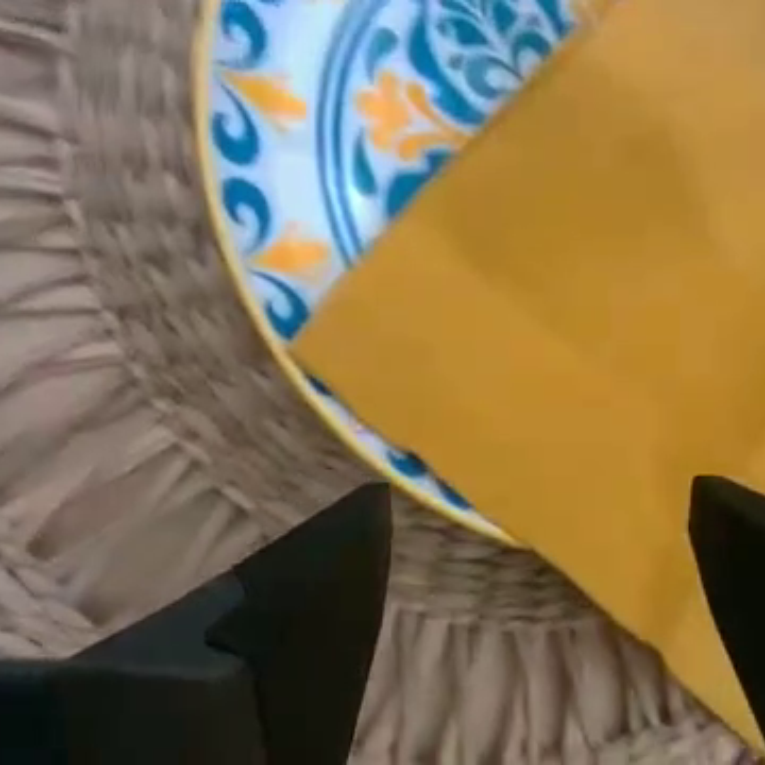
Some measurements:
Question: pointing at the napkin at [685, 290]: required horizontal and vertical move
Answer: Right 0.049 metres; up 0.014 metres.

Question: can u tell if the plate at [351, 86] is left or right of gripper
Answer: Left.

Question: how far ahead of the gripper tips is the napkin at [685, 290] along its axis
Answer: 0.103 metres.

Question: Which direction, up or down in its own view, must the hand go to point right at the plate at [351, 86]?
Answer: Up.

